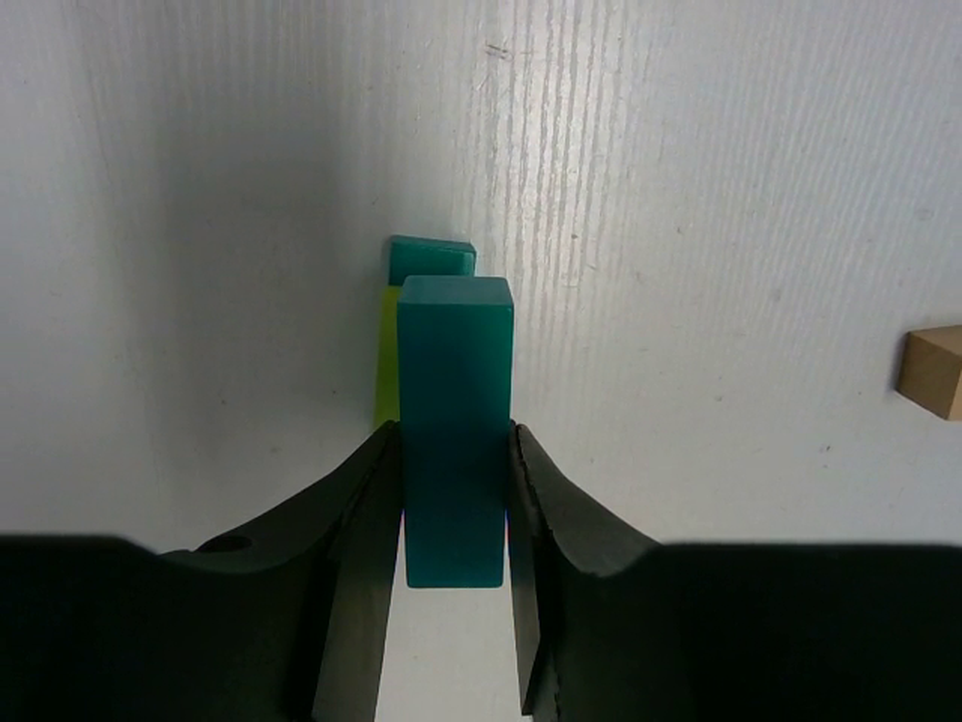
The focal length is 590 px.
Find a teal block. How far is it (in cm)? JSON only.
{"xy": [456, 319], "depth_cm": 12.5}
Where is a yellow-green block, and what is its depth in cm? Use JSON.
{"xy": [385, 376], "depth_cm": 17.4}
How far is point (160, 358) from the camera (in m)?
0.186
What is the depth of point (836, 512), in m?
0.240
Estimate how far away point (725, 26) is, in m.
0.167
